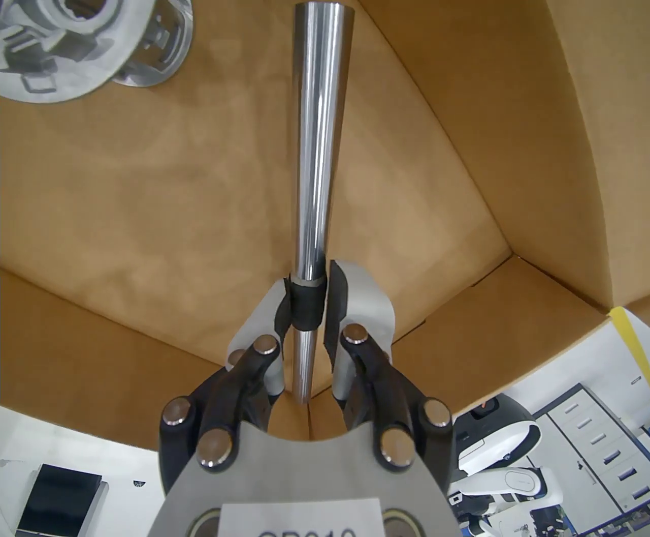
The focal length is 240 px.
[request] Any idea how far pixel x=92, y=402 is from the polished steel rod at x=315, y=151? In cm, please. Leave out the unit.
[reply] 15.7
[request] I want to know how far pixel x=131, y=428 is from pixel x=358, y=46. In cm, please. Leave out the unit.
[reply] 20.2
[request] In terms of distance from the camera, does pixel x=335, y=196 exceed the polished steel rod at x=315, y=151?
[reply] yep
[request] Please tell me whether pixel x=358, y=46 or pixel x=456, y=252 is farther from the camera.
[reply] pixel x=456, y=252
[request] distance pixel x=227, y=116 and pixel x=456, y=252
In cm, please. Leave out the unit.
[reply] 14.2
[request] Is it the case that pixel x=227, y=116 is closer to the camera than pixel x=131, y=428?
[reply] yep
